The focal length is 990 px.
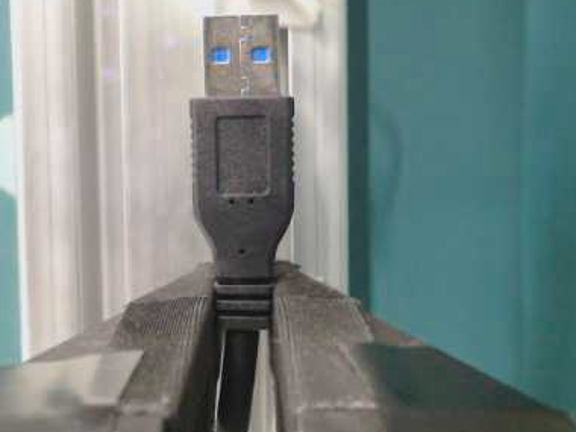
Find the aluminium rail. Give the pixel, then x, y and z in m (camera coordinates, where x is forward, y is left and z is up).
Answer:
[106, 82], at (0.190, 0.035, 0.026)

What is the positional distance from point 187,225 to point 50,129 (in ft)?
0.105

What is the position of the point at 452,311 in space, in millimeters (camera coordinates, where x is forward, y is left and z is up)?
(216, -36, -21)

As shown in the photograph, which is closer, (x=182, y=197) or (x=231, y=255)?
(x=231, y=255)

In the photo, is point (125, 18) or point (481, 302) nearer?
point (125, 18)

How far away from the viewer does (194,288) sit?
0.447ft

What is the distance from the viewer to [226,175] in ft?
0.466

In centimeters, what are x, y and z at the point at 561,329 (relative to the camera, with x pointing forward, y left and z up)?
(22.0, -6.1, -2.5)

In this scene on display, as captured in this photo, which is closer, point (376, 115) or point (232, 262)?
point (232, 262)

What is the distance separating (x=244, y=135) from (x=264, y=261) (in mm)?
19

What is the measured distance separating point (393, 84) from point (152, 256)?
0.064 metres

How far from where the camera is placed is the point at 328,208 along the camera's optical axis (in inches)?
7.46

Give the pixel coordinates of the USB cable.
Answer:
[241, 173]

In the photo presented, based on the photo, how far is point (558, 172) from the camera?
0.218 metres

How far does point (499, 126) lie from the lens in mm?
216

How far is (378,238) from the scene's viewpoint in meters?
0.213

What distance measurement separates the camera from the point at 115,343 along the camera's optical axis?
104 millimetres

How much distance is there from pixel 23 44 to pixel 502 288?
113mm

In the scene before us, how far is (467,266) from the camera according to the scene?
0.708 ft
